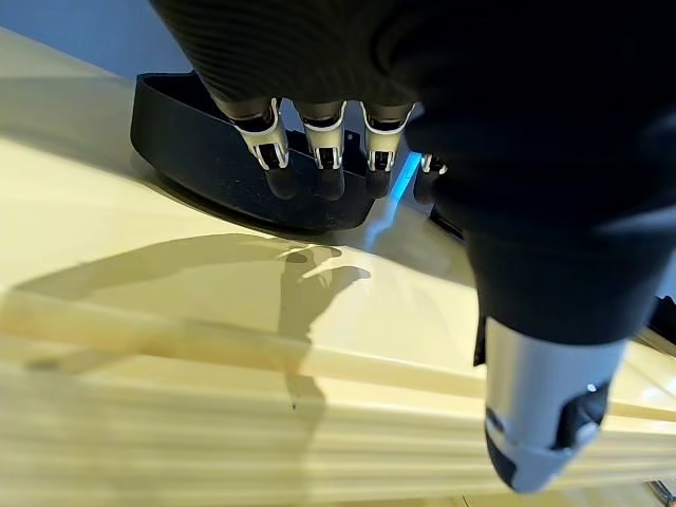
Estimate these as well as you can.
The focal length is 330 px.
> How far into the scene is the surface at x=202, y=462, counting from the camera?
The surface at x=202, y=462 lies at roughly 3.5in from the camera.
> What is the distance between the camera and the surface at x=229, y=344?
From the lens, the surface at x=229, y=344 is about 3.9in away.
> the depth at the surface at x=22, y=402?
The surface at x=22, y=402 has a depth from the camera of 2.7in.
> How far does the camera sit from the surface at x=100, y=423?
The surface at x=100, y=423 lies at roughly 3.0in from the camera.
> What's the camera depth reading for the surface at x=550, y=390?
From the viewpoint of this photo, the surface at x=550, y=390 is 2.5in away.
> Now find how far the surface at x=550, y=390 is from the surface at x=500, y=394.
The estimated distance from the surface at x=550, y=390 to the surface at x=500, y=394 is 0.4in.
